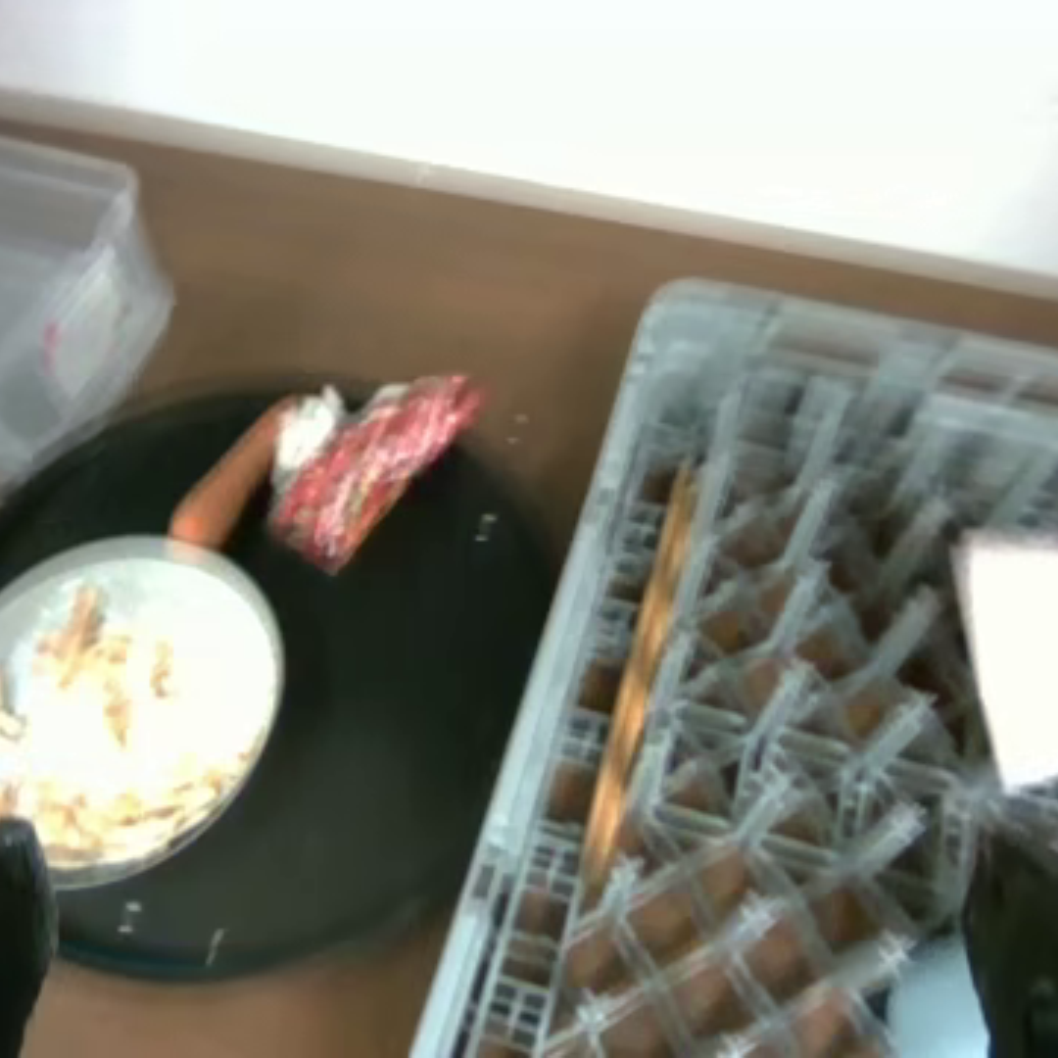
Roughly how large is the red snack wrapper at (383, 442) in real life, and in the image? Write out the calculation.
Real size ≈ 13.6 cm
Edge pixels: (294, 545), (441, 377)
Size in pixels = √((441 − 294)² + (545 − 377)²) = 223 px
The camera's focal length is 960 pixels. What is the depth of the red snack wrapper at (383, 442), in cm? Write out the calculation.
Depth = focal length × real size / size in pixels = 960 × 13.6 / 223 = 58.5 cm
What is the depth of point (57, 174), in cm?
63.0
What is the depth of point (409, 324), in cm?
67.6
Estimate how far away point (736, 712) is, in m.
0.496
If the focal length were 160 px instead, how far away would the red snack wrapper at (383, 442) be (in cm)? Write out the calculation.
Depth = focal length × real size / size in pixels = 160 × 13.6 / 223 = 9.8 cm
